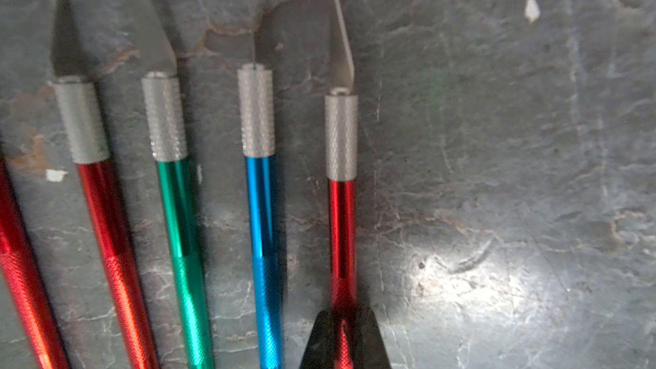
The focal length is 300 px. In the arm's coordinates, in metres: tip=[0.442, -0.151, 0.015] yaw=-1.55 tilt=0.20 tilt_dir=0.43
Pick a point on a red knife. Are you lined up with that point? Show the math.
Red knife: pixel (342, 207)
Going straight down, the gripper lands at: (347, 325)
Gap right in the picture: about -0.001 m
Gap up in the picture: about 0.042 m
Picture right, in the arm's axes = (cos(yaw), sin(yaw)) = (cos(-1.55), sin(-1.55)) = (0.021, -1.000)
Picture up, in the arm's axes = (-sin(yaw), cos(yaw)) = (1.000, 0.021)
Move = gap right * picture right + gap up * picture up = -0.001 * (0.021, -1.000) + 0.042 * (1.000, 0.021) = (0.042, 0.002) m
New position = tip + move = (0.442, -0.151) + (0.042, 0.002) = (0.484, -0.149) m
Distance to move = sqrt(0.042^2 + 0.002^2) = 0.042 m
Lined up (within 0.02 m)? 0.042 >= 0.02, so no
